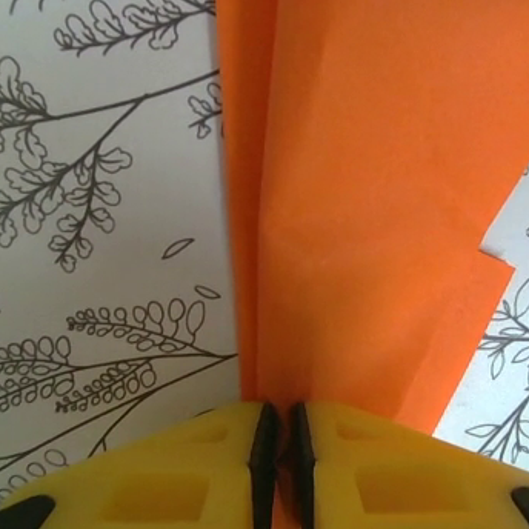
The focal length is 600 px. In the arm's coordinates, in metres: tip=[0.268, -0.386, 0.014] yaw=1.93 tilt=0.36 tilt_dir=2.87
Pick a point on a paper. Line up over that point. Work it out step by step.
Paper: pixel (420, 129)
Where the gripper would land: (282, 426)
Gap right in the image: about 0.018 m
Gap up in the image: about 0.046 m
Image right, in the arm's axes = (cos(yaw), sin(yaw)) = (cos(1.93), sin(1.93)) = (-0.352, 0.936)
Image up, in the arm's axes = (-sin(yaw), cos(yaw)) = (-0.936, -0.352)
Move = gap right * image right + gap up * image up = 0.018 * (-0.352, 0.936) + 0.046 * (-0.936, -0.352) = (-0.049, 0.001) m
Goal = tip + move = (0.268, -0.386) + (-0.049, 0.001) = (0.219, -0.385) m
Distance to move = sqrt((-0.049)^2 + 0.001^2) = 0.049 m
Lined up already (within 0.02 m)? 0.049 >= 0.02, so no
